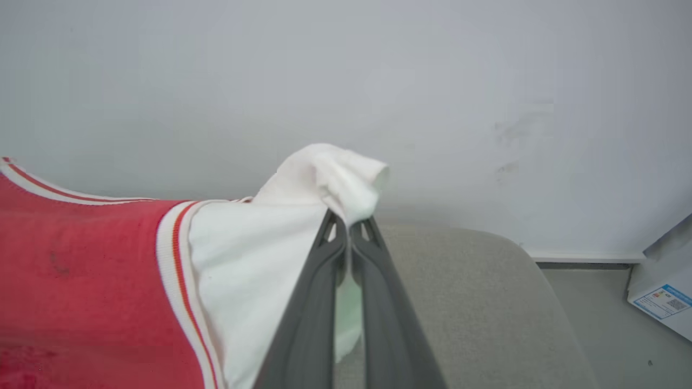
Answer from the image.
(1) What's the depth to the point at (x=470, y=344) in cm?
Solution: 30.4
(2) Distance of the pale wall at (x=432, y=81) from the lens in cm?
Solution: 42.2
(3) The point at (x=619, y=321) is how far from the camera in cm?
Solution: 63.7
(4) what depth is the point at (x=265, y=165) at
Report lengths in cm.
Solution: 54.9
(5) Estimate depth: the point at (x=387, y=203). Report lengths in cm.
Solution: 61.0
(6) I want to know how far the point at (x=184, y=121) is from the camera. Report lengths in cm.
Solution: 48.7
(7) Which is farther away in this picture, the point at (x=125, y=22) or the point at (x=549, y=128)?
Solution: point at (x=549, y=128)
